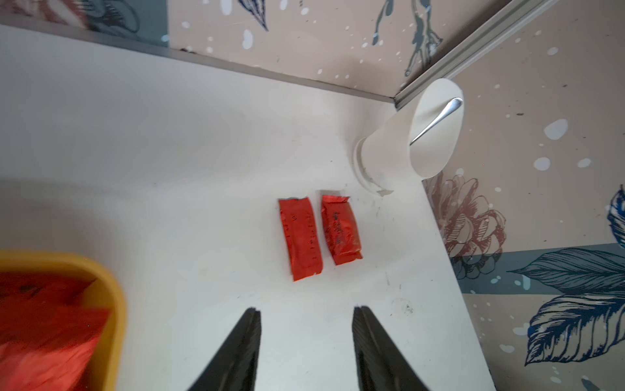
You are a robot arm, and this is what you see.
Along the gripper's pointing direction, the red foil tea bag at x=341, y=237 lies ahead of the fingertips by 21.1 centimetres.
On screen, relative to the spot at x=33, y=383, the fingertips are higher.
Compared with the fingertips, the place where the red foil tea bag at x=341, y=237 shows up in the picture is higher.
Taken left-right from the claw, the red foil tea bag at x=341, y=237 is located 5.1 centimetres to the right.
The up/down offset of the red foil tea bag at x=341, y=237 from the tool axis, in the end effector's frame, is 12.5 centimetres down.
